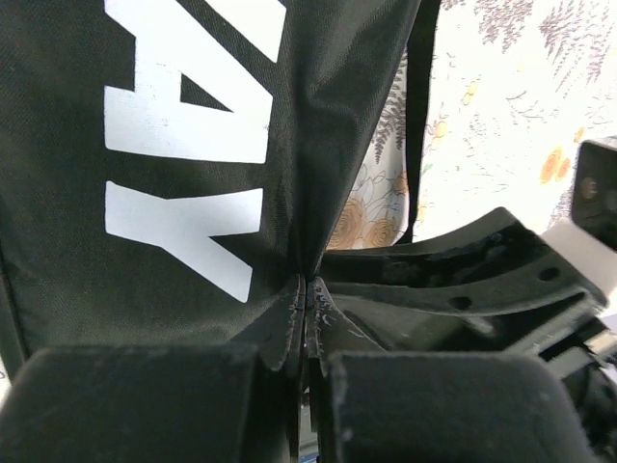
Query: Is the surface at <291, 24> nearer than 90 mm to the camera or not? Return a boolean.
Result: False
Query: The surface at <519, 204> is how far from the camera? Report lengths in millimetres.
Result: I'd say 379 mm.
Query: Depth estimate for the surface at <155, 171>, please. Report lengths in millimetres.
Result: About 139 mm from the camera.
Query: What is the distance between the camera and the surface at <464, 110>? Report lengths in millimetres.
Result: Estimated at 257 mm.
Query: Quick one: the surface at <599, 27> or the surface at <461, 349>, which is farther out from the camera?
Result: It's the surface at <599, 27>.
